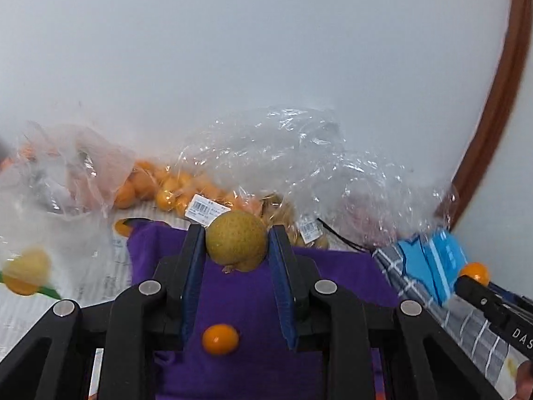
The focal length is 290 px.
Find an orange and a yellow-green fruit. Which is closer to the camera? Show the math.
Orange: pixel (218, 338), depth ≈ 22.4 cm
Yellow-green fruit: pixel (236, 235), depth ≈ 11.1 cm
Depths: 11.1 < 22.4
Answer: yellow-green fruit
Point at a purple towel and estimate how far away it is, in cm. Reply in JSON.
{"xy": [260, 382], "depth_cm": 21.1}
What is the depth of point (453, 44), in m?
0.45
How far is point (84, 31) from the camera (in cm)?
36.1
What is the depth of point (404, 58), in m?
0.45
